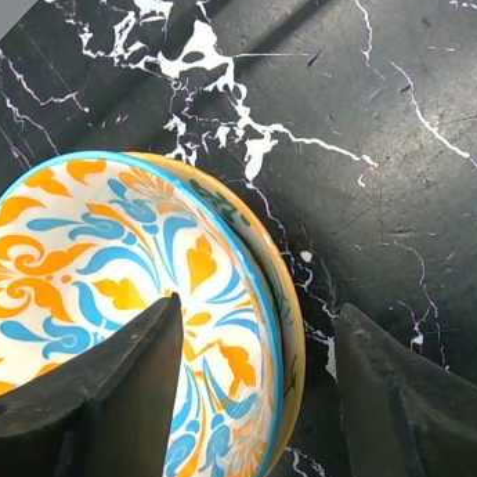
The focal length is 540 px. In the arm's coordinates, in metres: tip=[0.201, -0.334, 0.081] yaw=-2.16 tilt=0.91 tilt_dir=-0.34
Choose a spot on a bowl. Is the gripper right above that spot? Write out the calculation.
Bowl: pixel (96, 235)
Going straight down, the gripper lands at: (310, 296)
Offset right in the picture ≈ -0.072 m
Offset up in the picture ≈ 0.023 m
Picture right, in the arm's axes = (cos(yaw), sin(yaw)) = (cos(-2.16), sin(-2.16)) = (-0.556, -0.831)
Picture up, in the arm's axes = (-sin(yaw), cos(yaw)) = (0.831, -0.556)
Move = offset right · picture right + offset up · picture up = -0.072 · (-0.556, -0.831) + 0.023 · (0.831, -0.556) = (0.059, 0.047) m
Target = tip + move = (0.201, -0.334) + (0.059, 0.047) = (0.260, -0.287) m
Length of the move = √(0.059² + 0.047²) = 0.075 m
Lined up (within 0.02 m)? 0.075 ≥ 0.02, so no
